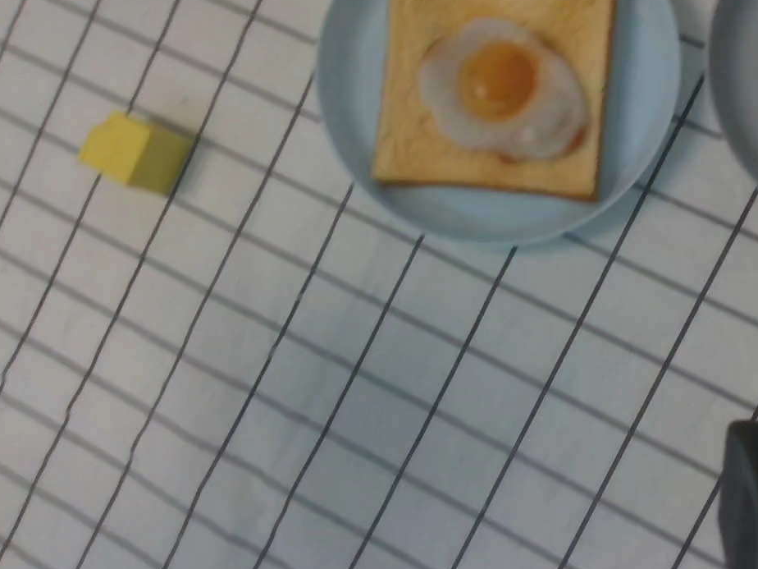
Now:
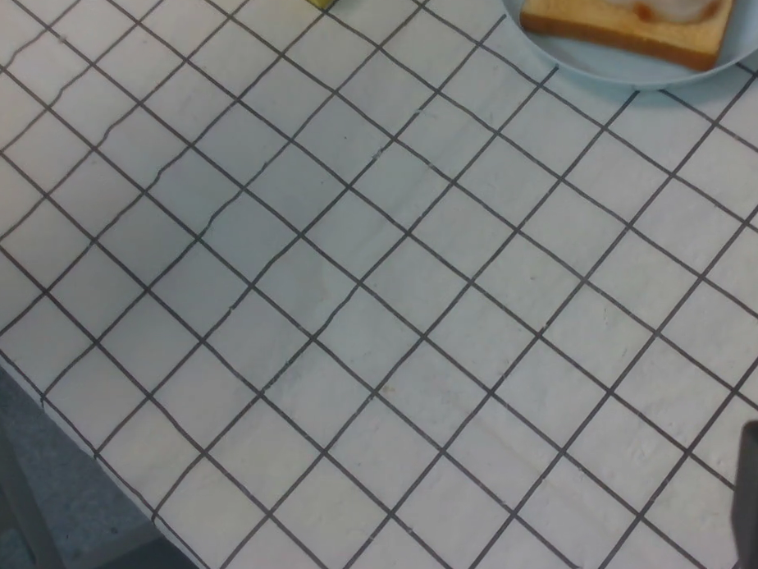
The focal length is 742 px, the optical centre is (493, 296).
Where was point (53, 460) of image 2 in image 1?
hidden
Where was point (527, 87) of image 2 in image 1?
[405, 249]
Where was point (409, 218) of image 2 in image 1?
[321, 418]
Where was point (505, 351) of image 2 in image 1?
[451, 540]
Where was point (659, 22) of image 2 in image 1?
[524, 162]
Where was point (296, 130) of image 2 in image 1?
[183, 338]
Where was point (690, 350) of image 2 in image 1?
[628, 517]
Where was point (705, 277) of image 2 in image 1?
[635, 430]
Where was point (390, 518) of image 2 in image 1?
out of view
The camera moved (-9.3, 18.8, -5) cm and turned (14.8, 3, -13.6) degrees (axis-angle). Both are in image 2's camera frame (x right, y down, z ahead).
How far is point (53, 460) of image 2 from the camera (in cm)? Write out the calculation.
Match in image 1: hidden, so can't triangulate
Depth by eye ≈ 122.2 cm
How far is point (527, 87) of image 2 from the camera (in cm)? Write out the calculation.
Match in image 1: (405, 249)
Lens distortion: small
Without the rotation = (405, 249) rotated by (-14.8, -3, 13.6) degrees = (355, 416)
Disparity in y = 416 - 87 = 329 px
Pixels from centre = 416 - 296 = 120 px
Depth = (focal length * move down - pixels from centre * move ahead) / disparity = (742 * 18.8 - 120 * (-5)) / 329 = (13949.6 - (-600)) / 329 = 14549.6 / 329 = 44.2 cm
